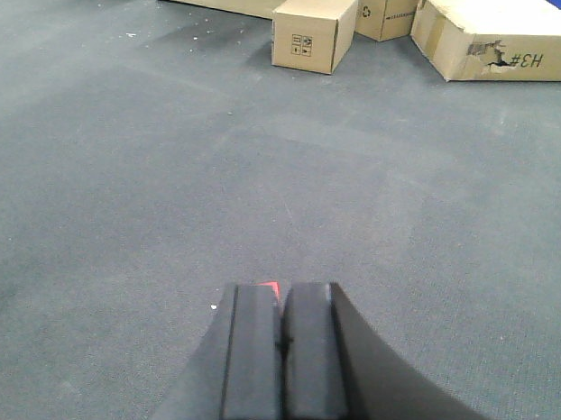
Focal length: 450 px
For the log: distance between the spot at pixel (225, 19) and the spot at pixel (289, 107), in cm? 42.1 cm.
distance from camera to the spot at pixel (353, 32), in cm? 86.1 cm.
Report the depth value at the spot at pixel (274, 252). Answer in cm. 44.9 cm.
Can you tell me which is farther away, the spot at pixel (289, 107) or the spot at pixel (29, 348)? The spot at pixel (289, 107).
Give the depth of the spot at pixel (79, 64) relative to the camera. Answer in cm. 78.8 cm.
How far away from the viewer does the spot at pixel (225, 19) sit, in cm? 98.1 cm.
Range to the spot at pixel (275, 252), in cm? 44.9 cm.
